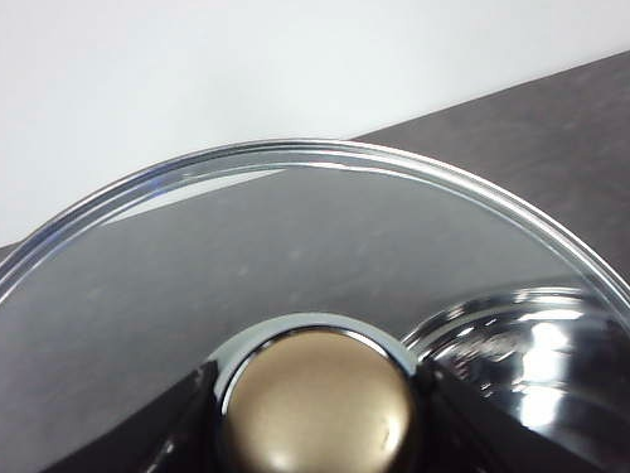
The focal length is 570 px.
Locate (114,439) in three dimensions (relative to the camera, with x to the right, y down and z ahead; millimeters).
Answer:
(-32, 33, 91)

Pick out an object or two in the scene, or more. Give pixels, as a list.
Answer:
- lid (285, 249)

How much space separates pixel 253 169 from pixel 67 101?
0.598 m

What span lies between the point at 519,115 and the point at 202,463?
0.788 meters

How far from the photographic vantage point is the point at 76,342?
1.859 feet

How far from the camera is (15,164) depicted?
733 millimetres

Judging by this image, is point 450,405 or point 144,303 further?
point 144,303

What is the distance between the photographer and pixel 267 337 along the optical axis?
116mm

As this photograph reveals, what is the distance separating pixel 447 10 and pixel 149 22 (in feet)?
1.176

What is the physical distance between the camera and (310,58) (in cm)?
72.8

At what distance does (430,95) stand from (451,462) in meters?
0.741

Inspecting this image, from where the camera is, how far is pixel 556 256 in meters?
0.189

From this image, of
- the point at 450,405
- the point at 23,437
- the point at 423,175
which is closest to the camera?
the point at 450,405

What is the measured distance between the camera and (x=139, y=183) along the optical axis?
176 millimetres

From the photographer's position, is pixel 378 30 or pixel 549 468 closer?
pixel 549 468

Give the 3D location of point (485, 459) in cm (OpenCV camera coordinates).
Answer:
(2.6, 3.4, 8.6)

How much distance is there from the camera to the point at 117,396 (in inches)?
22.07

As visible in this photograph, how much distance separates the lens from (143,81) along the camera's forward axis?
704 millimetres
